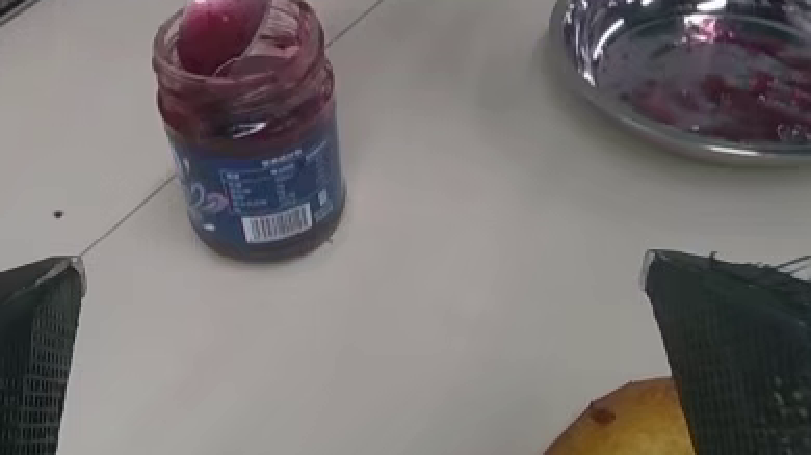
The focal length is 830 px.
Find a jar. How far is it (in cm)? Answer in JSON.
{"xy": [250, 127], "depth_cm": 25.3}
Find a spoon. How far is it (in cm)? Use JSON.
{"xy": [227, 7], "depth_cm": 25.3}
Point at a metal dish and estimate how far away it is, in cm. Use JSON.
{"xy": [737, 55], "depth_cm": 33.8}
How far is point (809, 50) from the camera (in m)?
0.33
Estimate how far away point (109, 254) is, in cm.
31.1
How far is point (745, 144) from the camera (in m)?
0.28
